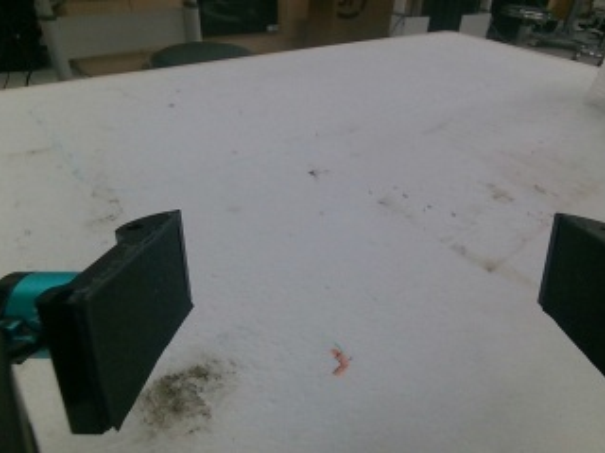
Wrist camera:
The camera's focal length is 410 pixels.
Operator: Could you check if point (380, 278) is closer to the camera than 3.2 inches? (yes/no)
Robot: no
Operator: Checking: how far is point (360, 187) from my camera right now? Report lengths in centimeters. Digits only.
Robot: 24.9
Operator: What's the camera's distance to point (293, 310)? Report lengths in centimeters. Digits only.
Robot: 16.7
